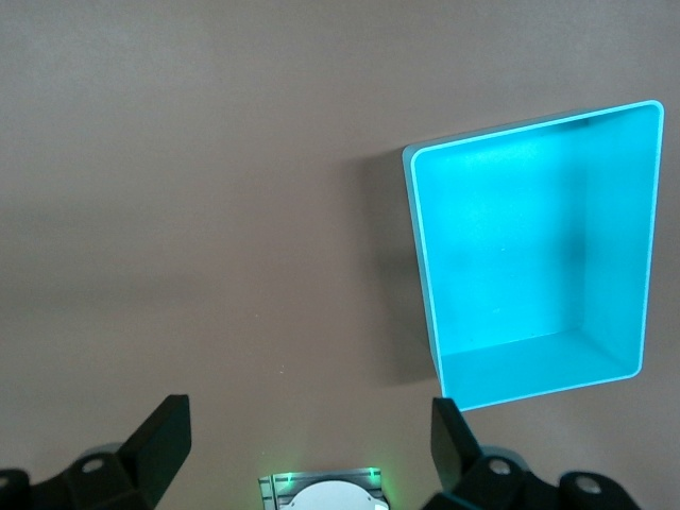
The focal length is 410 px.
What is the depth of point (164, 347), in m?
0.558
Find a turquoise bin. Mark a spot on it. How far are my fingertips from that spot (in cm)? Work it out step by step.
Where the fingertips would meet: at (315, 406), depth ≈ 16.4 cm
Turquoise bin: at (532, 213), depth ≈ 51.9 cm
Forward = object depth − fingertip depth = 51.9 − 16.4 = 35.5 cm
Right of the fingertips ≈ 25.2 cm
Down from the fingertips ≈ -11.5 cm
Distance = √(forward² + right² + down²) = √(35.5² + 25.2² + (-11.5)²) = 45.0 cm
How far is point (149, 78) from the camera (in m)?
0.439
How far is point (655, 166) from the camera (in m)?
0.411
